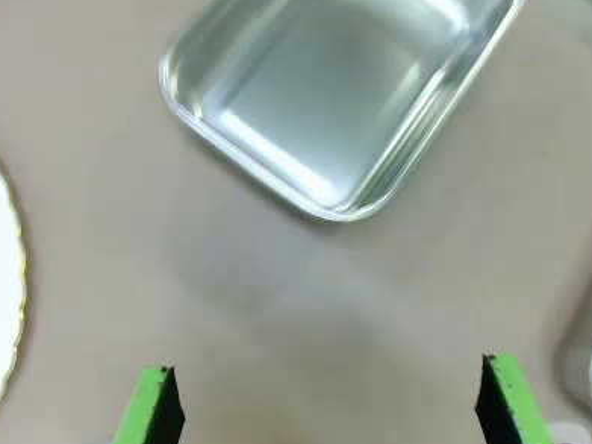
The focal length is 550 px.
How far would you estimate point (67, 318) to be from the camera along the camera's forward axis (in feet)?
0.906

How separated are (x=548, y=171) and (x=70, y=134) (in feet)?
0.941

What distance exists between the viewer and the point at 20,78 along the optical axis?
0.290m

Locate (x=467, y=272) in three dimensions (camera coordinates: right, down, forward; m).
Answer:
(0.098, 0.029, 0.301)

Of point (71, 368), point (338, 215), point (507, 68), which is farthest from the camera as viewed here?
point (507, 68)

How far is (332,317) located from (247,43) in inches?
6.37

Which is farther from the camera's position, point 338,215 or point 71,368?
point 71,368

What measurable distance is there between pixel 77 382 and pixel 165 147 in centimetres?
13.8

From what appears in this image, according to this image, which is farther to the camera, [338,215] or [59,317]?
[59,317]

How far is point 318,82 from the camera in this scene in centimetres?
30.8

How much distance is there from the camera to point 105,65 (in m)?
0.296

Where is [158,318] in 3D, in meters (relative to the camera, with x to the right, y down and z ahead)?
(-0.073, 0.051, 0.281)

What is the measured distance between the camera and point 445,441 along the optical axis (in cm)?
28.6

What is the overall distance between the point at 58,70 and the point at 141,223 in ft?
0.350

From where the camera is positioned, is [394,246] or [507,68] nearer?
[394,246]

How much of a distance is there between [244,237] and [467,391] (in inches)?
6.03

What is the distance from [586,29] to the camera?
4.472ft

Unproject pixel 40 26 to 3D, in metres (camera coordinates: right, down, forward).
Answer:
(-0.157, -0.120, 0.296)

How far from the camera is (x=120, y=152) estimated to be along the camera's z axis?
0.954 feet

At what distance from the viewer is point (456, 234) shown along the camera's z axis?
30.4 cm

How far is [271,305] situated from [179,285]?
0.050 meters

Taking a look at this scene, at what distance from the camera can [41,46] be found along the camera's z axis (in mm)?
294

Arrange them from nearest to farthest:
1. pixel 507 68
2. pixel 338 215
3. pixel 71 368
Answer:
pixel 338 215 < pixel 71 368 < pixel 507 68
